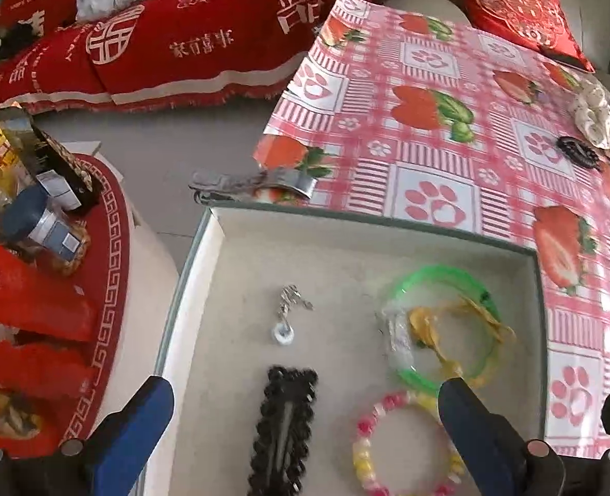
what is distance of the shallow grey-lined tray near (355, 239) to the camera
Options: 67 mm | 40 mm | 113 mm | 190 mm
190 mm

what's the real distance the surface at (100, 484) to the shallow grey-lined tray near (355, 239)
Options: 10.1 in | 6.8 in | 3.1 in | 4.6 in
6.8 in

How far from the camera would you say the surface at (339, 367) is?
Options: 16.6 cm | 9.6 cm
16.6 cm

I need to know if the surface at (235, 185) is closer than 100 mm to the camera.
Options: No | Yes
No

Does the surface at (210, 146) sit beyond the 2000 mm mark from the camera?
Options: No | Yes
No

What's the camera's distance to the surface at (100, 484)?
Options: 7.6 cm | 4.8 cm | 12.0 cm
4.8 cm

